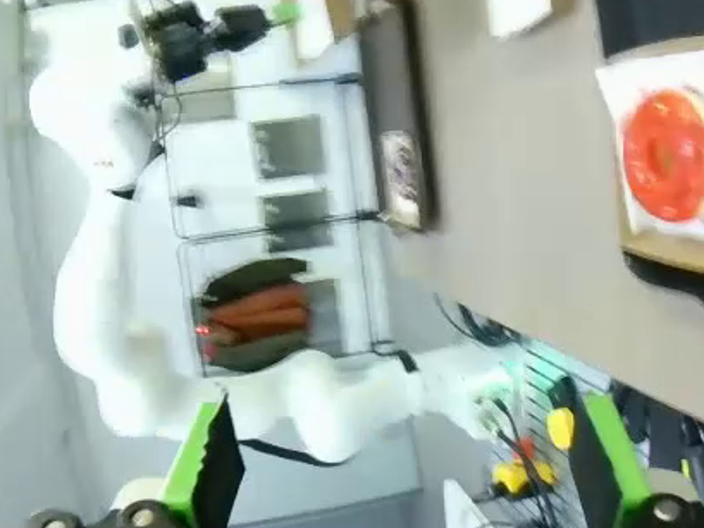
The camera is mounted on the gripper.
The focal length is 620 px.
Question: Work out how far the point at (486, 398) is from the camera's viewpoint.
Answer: approximately 107.6 centimetres

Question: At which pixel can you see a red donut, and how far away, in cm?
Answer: (673, 157), 37.7 centimetres

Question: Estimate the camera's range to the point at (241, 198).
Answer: approximately 436.0 centimetres

